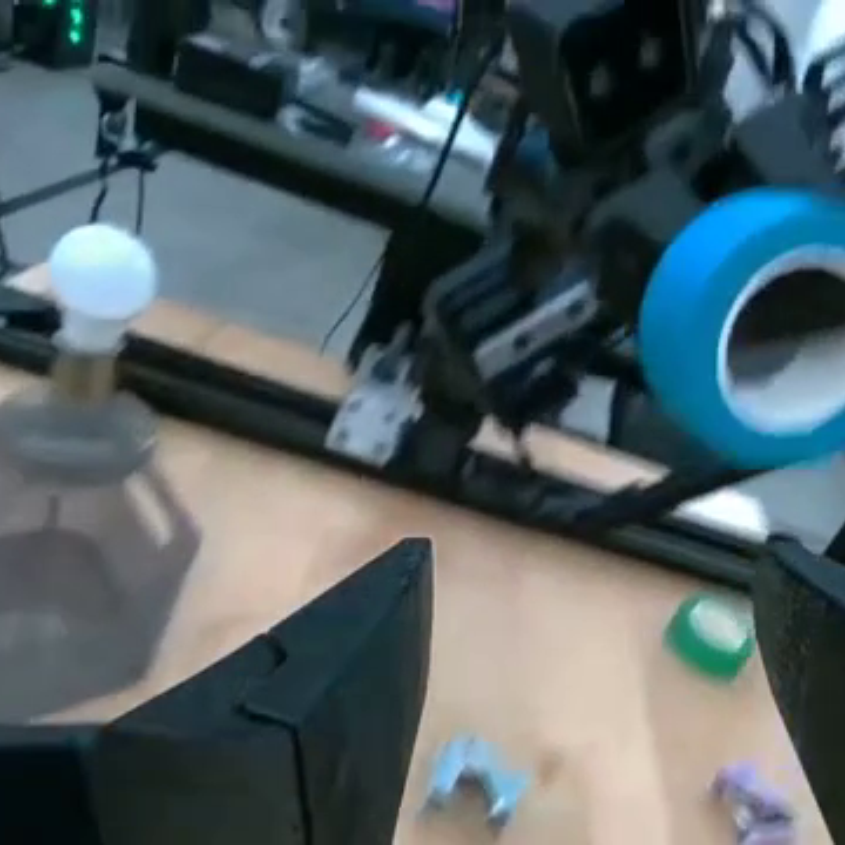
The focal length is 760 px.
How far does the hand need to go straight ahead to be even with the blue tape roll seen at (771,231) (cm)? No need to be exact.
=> about 7 centimetres
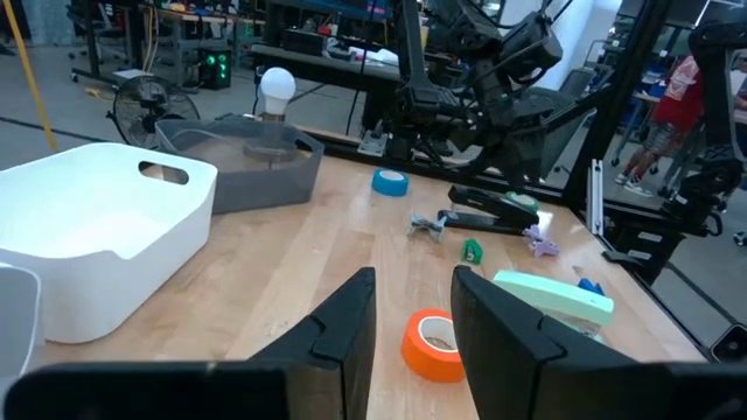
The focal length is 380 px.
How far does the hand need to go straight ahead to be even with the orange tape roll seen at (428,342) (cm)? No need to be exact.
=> about 16 centimetres
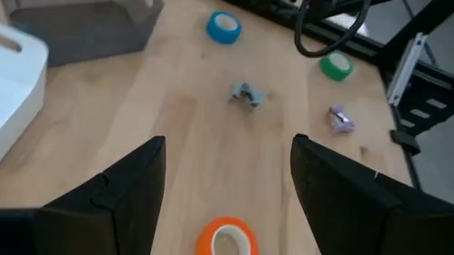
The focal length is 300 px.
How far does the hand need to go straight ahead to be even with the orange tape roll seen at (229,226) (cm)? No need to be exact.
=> about 15 centimetres
